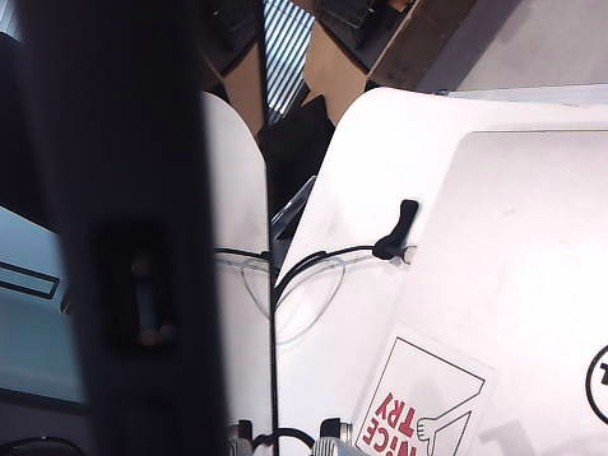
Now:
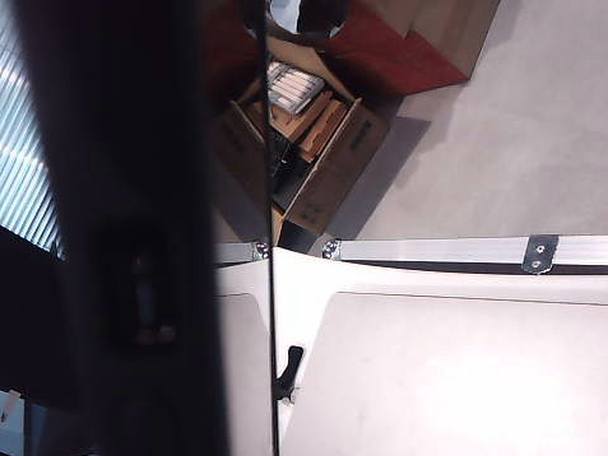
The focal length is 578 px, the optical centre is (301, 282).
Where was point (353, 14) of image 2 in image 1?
out of view
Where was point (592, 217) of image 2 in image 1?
out of view
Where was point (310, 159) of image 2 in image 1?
[401, 8]
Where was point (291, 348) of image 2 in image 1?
[403, 202]
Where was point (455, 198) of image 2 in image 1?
[572, 52]
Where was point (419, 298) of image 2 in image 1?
[596, 134]
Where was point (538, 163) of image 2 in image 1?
out of view
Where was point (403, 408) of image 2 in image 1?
[563, 268]
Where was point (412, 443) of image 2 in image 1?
[575, 310]
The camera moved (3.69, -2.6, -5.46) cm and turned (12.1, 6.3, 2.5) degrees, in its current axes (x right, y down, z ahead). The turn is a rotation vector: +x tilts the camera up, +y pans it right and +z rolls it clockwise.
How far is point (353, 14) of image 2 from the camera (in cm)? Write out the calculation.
Match in image 1: out of view, so can't triangulate
Depth by eye ≈ 141.3 cm
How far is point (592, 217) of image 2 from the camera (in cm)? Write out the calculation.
Match in image 1: out of view, so can't triangulate
Depth by eye ≈ 109.8 cm
